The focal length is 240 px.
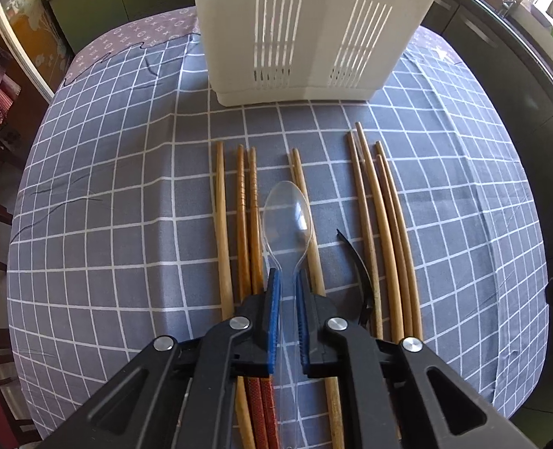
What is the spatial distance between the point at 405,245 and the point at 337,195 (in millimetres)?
56

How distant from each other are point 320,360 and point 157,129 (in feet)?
0.592

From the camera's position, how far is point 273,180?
0.152 metres

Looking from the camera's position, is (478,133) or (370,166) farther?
(478,133)

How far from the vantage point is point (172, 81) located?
0.171 m

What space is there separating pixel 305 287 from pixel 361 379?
5.2cm

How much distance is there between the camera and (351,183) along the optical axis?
0.155 meters

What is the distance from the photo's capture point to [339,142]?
163 millimetres

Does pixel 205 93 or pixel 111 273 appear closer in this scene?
pixel 111 273

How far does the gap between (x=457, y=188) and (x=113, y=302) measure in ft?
0.900

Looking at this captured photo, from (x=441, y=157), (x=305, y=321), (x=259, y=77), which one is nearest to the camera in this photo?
(x=305, y=321)

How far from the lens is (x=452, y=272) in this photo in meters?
0.143

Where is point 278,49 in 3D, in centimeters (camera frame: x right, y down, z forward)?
(0.0, -10.4, 11.7)

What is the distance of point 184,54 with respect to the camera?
18.3 centimetres

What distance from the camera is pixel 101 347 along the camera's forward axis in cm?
11.6

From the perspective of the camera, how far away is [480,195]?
163 millimetres

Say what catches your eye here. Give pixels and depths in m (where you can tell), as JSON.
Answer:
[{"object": "clear plastic spoon", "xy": [288, 211]}, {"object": "white slotted utensil holder", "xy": [311, 32], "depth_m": 0.105}]

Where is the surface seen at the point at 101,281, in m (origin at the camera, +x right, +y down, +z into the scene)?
(-0.118, 0.039, 0.128)
